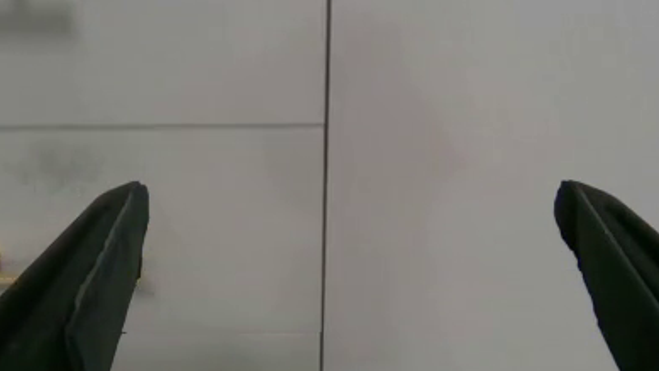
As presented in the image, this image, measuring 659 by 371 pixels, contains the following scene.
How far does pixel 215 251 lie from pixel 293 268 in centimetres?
6.5

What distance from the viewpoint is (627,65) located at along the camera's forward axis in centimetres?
33.0

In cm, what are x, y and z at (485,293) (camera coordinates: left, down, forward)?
(-13.8, 9.7, 49.1)

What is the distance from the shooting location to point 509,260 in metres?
0.457

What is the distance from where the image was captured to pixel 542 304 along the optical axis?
50.7 centimetres

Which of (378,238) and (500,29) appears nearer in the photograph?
(500,29)

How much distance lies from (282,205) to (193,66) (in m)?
0.124

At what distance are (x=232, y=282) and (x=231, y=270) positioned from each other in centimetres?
1.6

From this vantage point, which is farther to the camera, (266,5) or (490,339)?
(490,339)

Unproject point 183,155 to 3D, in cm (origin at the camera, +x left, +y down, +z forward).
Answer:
(9.5, -2.0, 35.9)

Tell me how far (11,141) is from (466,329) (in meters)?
0.417

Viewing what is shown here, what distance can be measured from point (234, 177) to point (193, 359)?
0.843 ft

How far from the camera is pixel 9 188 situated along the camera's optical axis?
0.370 metres

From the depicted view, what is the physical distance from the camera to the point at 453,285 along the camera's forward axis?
0.478 metres

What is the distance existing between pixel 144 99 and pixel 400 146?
0.533 ft

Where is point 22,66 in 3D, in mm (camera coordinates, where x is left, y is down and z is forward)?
(172, -66, 305)

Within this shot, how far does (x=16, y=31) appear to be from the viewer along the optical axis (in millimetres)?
290

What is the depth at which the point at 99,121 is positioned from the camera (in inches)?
13.21

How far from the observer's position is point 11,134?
33.8 centimetres

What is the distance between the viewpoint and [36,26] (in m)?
0.289

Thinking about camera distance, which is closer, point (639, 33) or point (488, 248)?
point (639, 33)
